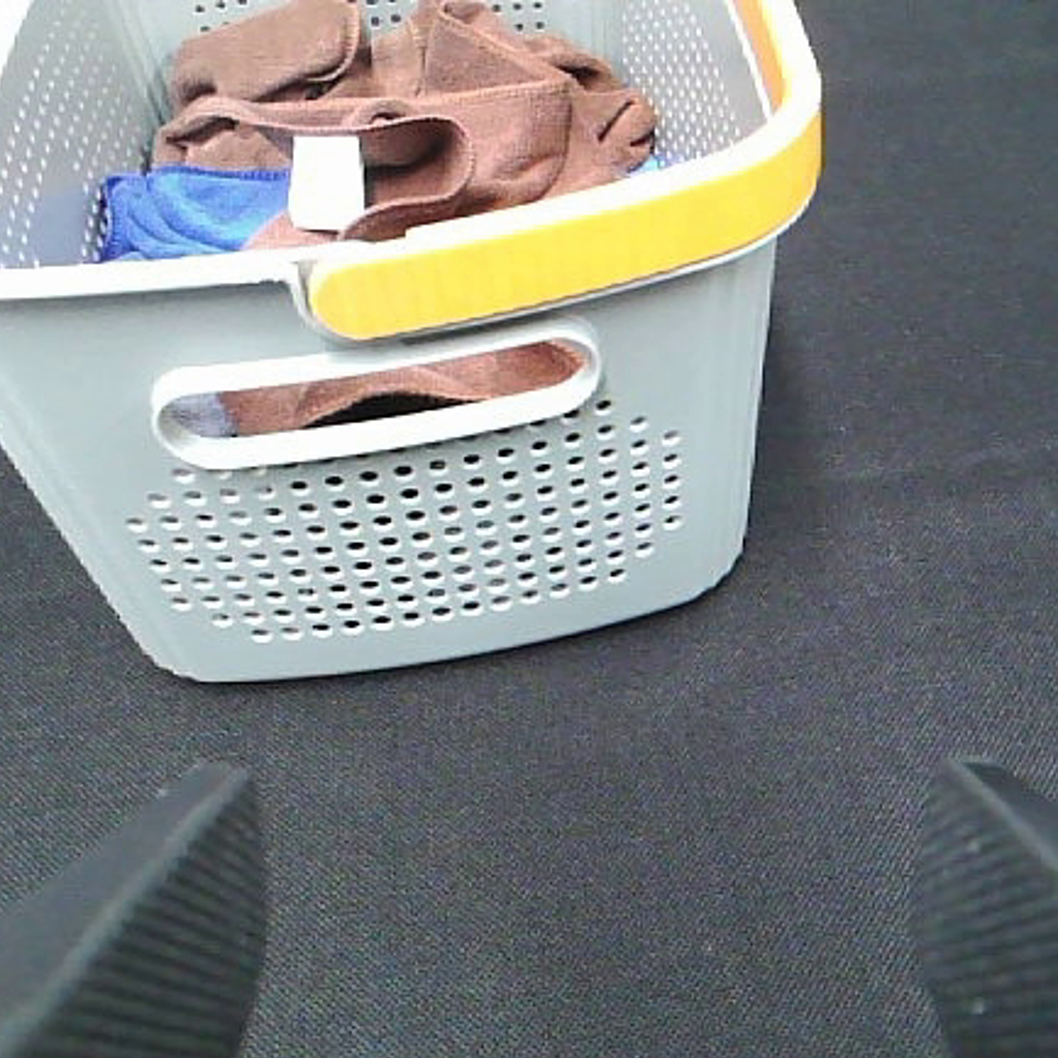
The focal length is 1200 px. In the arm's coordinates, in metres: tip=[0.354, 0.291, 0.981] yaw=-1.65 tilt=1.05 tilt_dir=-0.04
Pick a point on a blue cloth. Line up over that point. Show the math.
Blue cloth: pixel (182, 211)
Where the gripper would land: below the picture
Gap right in the picture ~ -0.174 m
Gap up in the picture ~ 0.365 m
Picture right, in the arm's axes = (cos(yaw), sin(yaw)) = (cos(-1.65), sin(-1.65)) = (-0.079, -0.997)
Picture up, in the arm's axes = (-sin(yaw), cos(yaw)) = (0.997, -0.079)
Move = gap right * picture right + gap up * picture up = -0.174 * (-0.079, -0.997) + 0.365 * (0.997, -0.079) = (0.378, 0.145) m
Goal = tip + move = (0.354, 0.291) + (0.378, 0.145) = (0.732, 0.436) m
Distance to move = sqrt(0.378**2 + 0.145**2) = 0.405 m
Already lined up (within 0.02 m)? 0.405 >= 0.02, so no
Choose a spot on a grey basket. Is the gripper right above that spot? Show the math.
Grey basket: pixel (450, 526)
Where the gripper would land: below the picture
Gap right in the picture ~ -0.052 m
Gap up in the picture ~ 0.189 m
Picture right, in the arm's axes = (cos(yaw), sin(yaw)) = (cos(-1.65), sin(-1.65)) = (-0.079, -0.997)
Picture up, in the arm's axes = (-sin(yaw), cos(yaw)) = (0.997, -0.079)
Move = gap right * picture right + gap up * picture up = -0.052 * (-0.079, -0.997) + 0.189 * (0.997, -0.079) = (0.193, 0.037) m
Goal = tip + move = (0.354, 0.291) + (0.193, 0.037) = (0.547, 0.328) m
Distance to move = sqrt(0.193**2 + 0.037**2) = 0.197 m
Lined up (within 0.02 m)? 0.197 >= 0.02, so no
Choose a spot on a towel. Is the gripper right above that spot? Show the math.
Towel: pixel (450, 118)
Where the gripper would land: below the picture
Gap right in the picture ~ -0.059 m
Gap up in the picture ~ 0.366 m
Picture right, in the arm's axes = (cos(yaw), sin(yaw)) = (cos(-1.65), sin(-1.65)) = (-0.079, -0.997)
Picture up, in the arm's axes = (-sin(yaw), cos(yaw)) = (0.997, -0.079)
Move = gap right * picture right + gap up * picture up = -0.059 * (-0.079, -0.997) + 0.366 * (0.997, -0.079) = (0.370, 0.030) m
Goal = tip + move = (0.354, 0.291) + (0.370, 0.030) = (0.724, 0.321) m
Distance to move = sqrt(0.370**2 + 0.030**2) = 0.371 m
Lined up (within 0.02 m)? 0.371 >= 0.02, so no
